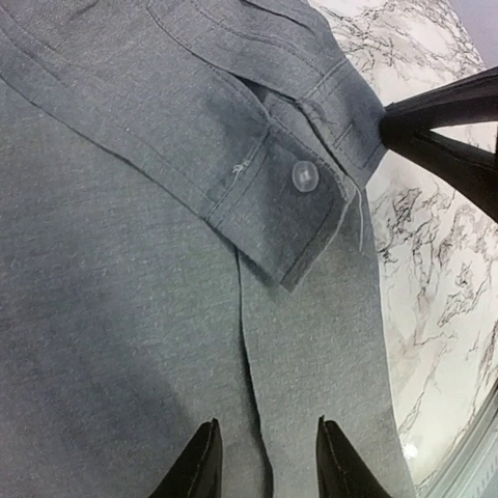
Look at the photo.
Left/right direction to push the grey shirt near (140,282) to the pale button: right.
Vertical direction of the grey shirt near (140,282) from the pale button in the frame: down
